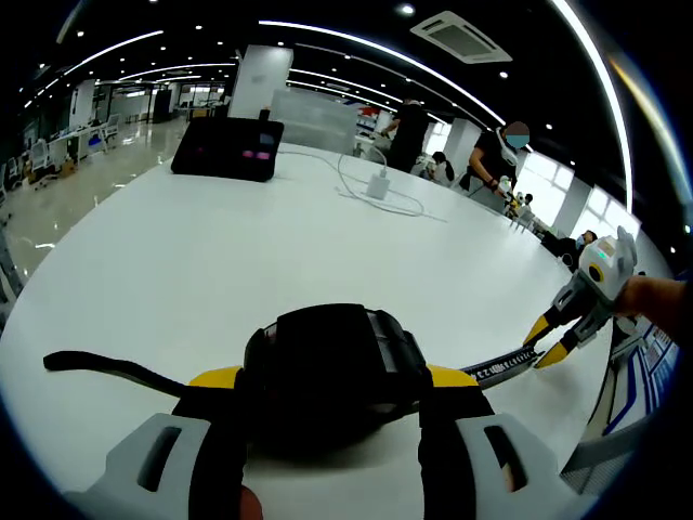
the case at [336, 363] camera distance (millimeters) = 71
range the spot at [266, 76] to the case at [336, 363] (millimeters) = 5354
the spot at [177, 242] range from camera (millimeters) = 213
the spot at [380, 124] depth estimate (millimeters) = 5584
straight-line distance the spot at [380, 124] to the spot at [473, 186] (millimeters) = 5519
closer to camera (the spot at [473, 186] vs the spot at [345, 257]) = spot at [345, 257]
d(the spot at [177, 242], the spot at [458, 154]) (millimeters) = 6749
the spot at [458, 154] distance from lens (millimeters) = 5201
